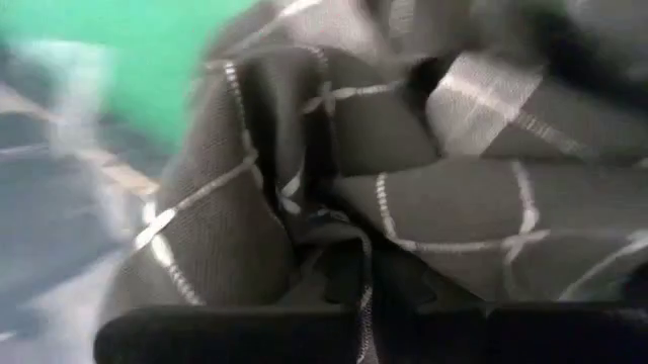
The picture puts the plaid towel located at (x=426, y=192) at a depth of 0.089 meters.
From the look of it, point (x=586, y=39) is 0.104 meters from the camera.
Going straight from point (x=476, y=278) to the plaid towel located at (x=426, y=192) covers 0.025 meters.
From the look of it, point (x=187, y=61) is 0.198 meters from the camera.
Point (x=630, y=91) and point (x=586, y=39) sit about 0.021 meters from each other.
